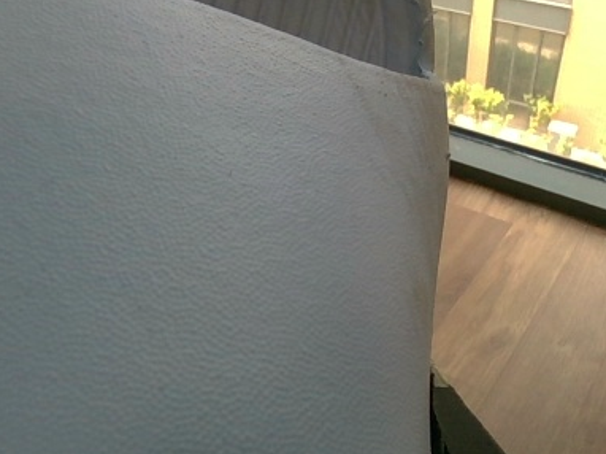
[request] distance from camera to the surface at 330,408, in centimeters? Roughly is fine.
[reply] Roughly 6 cm.
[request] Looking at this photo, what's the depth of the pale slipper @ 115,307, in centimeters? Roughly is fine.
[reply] Roughly 6 cm.
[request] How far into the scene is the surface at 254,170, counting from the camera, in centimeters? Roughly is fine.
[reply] Depth: 7 cm.
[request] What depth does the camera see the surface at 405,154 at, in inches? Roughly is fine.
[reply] It's roughly 3 in from the lens.
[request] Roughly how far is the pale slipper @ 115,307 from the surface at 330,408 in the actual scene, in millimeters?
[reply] I get 24 mm.
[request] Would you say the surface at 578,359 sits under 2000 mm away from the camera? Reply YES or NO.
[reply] YES
